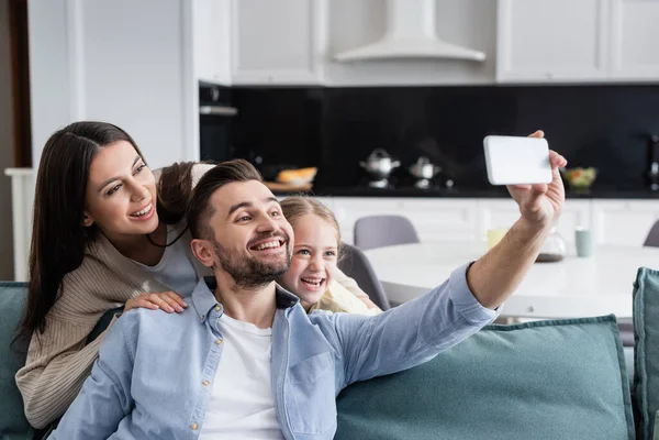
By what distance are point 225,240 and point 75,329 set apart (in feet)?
1.40

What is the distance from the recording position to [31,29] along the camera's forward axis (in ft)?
16.9

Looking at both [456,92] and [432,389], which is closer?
[432,389]

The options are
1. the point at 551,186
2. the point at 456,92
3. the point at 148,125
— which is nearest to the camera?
the point at 551,186

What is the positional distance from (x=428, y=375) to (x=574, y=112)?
4.63 m

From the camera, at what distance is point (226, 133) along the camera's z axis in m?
6.11

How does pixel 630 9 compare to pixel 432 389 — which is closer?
pixel 432 389

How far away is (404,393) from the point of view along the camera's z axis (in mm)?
1788

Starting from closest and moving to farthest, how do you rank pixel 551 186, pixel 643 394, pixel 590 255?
pixel 551 186 < pixel 643 394 < pixel 590 255

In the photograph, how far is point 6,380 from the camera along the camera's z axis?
1986 millimetres

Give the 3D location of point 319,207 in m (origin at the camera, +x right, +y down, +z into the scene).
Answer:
(-0.02, -0.03, 2.21)

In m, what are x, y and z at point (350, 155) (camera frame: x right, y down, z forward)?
(0.15, -0.44, 6.33)

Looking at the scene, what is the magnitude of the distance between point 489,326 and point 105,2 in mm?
3867

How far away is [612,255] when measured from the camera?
3.61 metres

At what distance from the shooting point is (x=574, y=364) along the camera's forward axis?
5.88ft

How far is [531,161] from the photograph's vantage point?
135 cm

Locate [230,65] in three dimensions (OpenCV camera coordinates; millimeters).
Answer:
(-646, -1002, 6000)

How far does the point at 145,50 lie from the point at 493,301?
3.92 meters

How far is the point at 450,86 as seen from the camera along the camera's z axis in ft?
20.3

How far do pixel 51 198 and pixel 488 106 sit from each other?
15.0 ft

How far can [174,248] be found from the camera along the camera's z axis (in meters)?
2.11

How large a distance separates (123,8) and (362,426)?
152 inches
